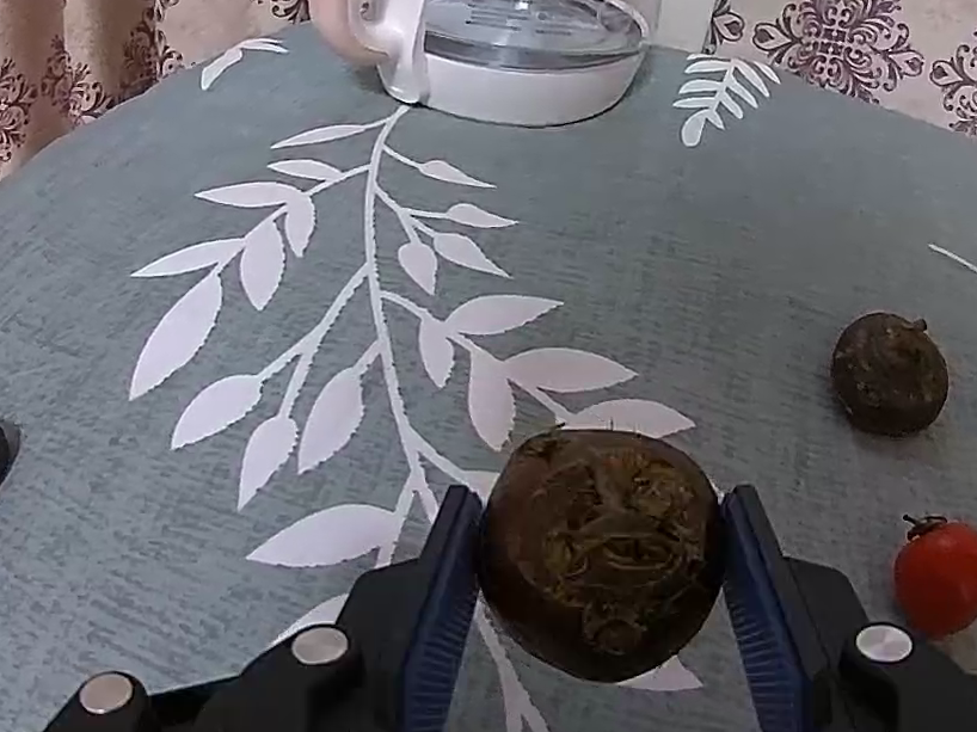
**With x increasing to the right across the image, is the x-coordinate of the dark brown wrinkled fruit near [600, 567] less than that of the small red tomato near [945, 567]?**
yes

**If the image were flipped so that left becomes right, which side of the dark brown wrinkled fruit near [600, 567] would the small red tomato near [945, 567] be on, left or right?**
left

